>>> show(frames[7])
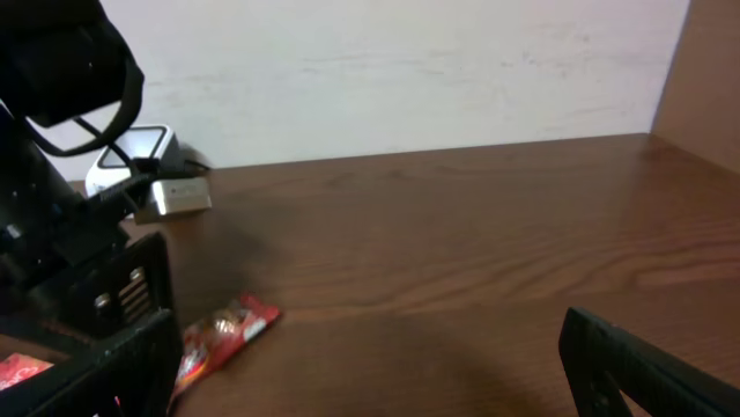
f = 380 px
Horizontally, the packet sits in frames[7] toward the left.
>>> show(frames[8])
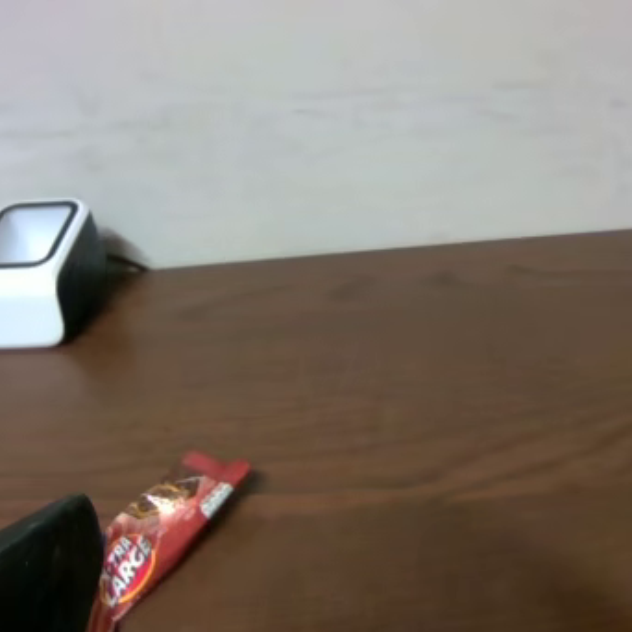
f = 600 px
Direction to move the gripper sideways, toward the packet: left.
